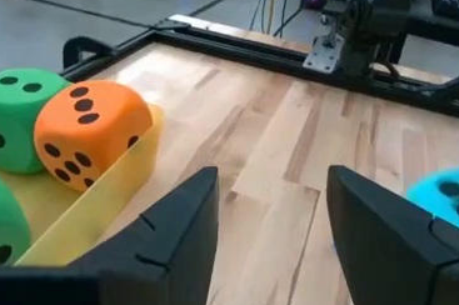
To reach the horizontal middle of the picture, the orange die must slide right.
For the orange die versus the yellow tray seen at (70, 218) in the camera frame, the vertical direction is up.
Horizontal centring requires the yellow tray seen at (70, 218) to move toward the right.
